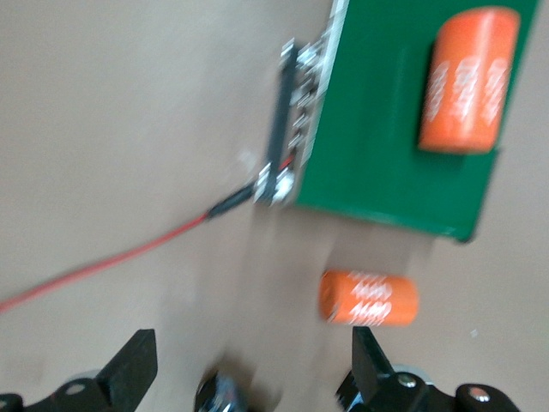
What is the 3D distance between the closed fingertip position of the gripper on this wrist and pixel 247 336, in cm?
16.2

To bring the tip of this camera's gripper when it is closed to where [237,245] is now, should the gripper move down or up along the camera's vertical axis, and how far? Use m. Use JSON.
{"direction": "up", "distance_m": 0.030}

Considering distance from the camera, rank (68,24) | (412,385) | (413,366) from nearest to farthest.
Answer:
(412,385) < (68,24) < (413,366)

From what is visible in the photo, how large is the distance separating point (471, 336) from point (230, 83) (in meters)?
0.363

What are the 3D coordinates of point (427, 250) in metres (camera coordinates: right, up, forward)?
(0.155, -0.042, 0.340)

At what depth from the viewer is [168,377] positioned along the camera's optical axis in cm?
30.5

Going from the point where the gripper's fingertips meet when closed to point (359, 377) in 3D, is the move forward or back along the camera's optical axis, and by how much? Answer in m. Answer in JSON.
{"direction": "back", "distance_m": 0.029}

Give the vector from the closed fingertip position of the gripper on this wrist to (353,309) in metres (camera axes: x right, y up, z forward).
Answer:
(0.076, -0.023, 0.121)

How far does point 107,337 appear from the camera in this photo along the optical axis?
0.290 m

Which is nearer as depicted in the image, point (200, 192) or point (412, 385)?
point (412, 385)

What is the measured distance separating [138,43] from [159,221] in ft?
0.480

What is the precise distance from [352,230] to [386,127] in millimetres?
113

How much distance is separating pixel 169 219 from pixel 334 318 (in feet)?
0.548

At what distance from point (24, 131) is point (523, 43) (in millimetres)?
394

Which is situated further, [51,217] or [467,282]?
[467,282]

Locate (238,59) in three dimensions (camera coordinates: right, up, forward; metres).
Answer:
(-0.034, 0.129, 0.284)

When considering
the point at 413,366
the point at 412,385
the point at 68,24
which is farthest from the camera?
the point at 413,366

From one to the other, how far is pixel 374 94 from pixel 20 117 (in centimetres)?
27.2

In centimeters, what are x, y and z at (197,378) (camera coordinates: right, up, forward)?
(-7.5, -15.9, 31.0)

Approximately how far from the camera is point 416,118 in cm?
24.7

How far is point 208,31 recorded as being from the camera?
277 millimetres

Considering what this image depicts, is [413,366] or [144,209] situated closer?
[144,209]

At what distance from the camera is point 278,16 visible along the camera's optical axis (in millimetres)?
286

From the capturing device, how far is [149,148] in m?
0.279

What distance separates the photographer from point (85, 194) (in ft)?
0.897

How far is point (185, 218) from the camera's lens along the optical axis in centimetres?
29.1

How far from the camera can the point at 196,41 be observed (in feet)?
0.905
